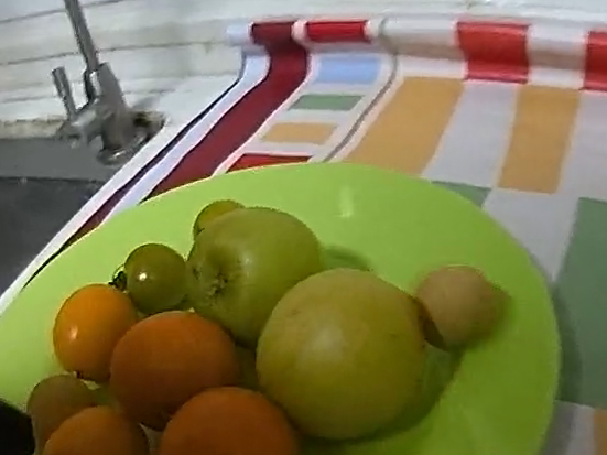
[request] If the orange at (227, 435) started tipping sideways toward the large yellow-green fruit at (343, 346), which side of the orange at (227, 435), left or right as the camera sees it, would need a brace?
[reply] Right.
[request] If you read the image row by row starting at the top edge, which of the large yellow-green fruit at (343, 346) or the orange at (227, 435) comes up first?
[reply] The large yellow-green fruit.
